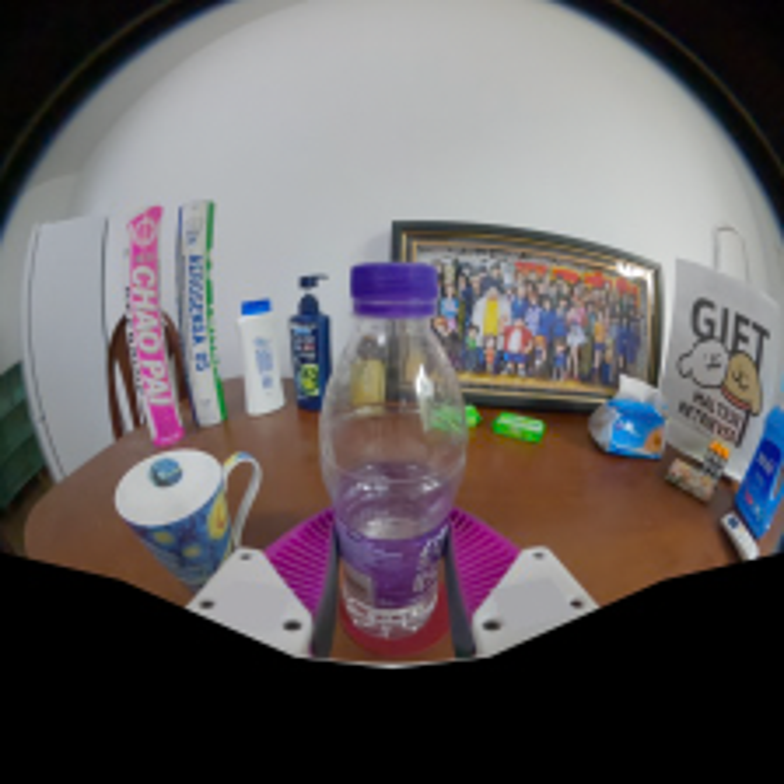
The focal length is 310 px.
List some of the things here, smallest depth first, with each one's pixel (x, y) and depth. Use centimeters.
blue patterned mug: [173, 502], 19.7 cm
white toothpaste box: [194, 253], 36.8 cm
blue tissue pack: [621, 425], 38.3 cm
green packet: [509, 425], 45.9 cm
blue bottle: [309, 327], 49.2 cm
white bottle: [264, 383], 51.0 cm
framed group photo: [523, 316], 52.9 cm

